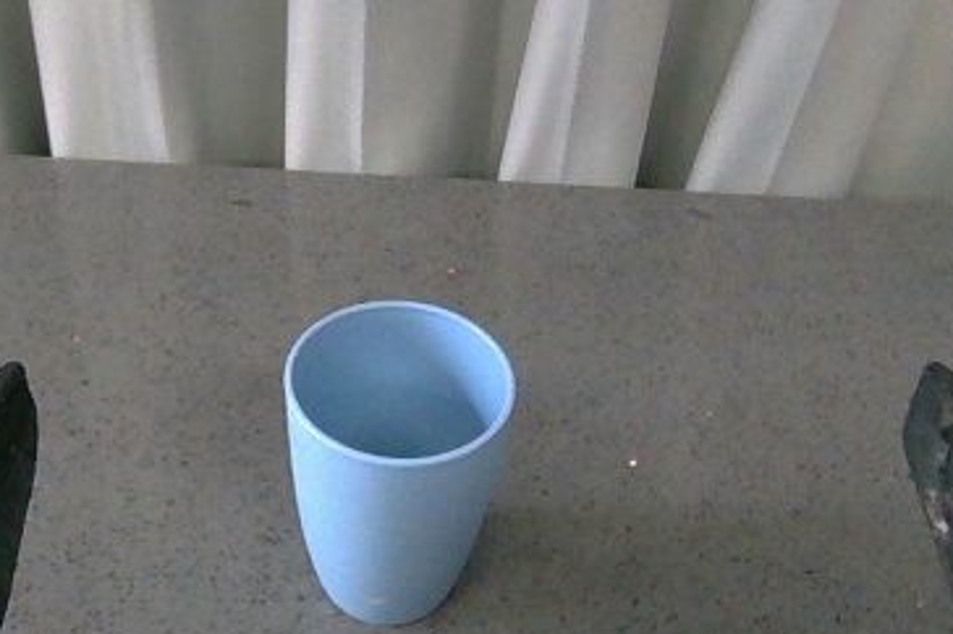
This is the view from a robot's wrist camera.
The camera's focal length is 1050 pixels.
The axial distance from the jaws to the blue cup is 232 millimeters.
